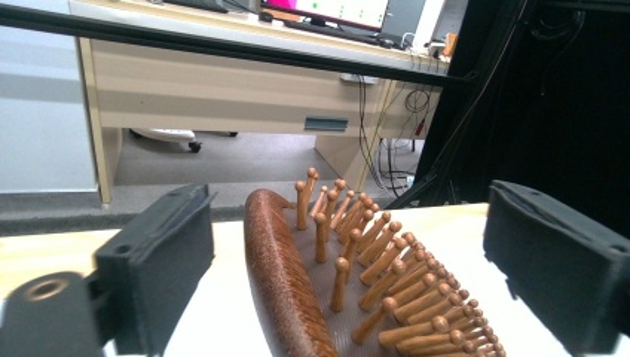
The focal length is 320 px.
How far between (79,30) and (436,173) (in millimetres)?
1301

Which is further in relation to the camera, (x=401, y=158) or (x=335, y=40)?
(x=401, y=158)

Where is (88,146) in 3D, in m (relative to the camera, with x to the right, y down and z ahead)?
(-0.799, -0.113, 1.125)

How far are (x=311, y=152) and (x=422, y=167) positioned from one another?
2.701 ft

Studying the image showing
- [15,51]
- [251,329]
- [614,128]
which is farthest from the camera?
[614,128]

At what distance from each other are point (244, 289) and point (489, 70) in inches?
49.60

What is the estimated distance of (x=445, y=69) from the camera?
144.9 centimetres

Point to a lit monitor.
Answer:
(327,8)

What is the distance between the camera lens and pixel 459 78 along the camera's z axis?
121.3cm

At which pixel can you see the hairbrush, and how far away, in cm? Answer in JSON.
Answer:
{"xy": [349, 283], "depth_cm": 7.2}

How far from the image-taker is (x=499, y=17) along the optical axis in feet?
3.746

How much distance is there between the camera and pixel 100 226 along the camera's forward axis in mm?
1183

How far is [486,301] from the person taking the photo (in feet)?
1.066

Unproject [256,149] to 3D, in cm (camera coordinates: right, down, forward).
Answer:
(-35.6, -17.6, 193.9)

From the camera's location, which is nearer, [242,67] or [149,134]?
[242,67]

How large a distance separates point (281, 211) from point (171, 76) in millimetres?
1218

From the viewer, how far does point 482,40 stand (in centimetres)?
118.2

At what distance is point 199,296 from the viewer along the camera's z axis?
10.34 inches

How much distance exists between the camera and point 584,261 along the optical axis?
6.3cm

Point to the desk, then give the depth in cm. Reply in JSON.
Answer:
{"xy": [223, 89], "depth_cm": 123.2}
